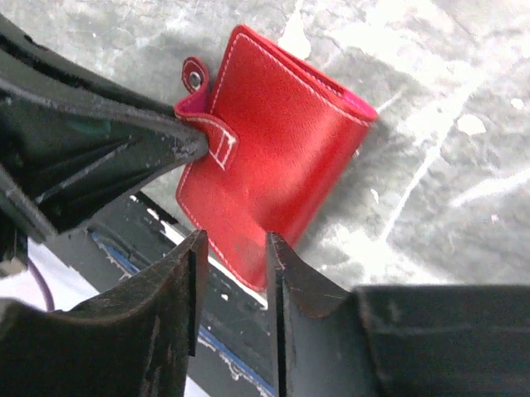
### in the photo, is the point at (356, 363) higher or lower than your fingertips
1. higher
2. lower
2. lower

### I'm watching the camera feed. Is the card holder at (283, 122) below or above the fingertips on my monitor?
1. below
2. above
2. above

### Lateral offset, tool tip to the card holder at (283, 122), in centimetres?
1.9 cm to the right

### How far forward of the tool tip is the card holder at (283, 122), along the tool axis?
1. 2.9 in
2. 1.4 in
2. 1.4 in

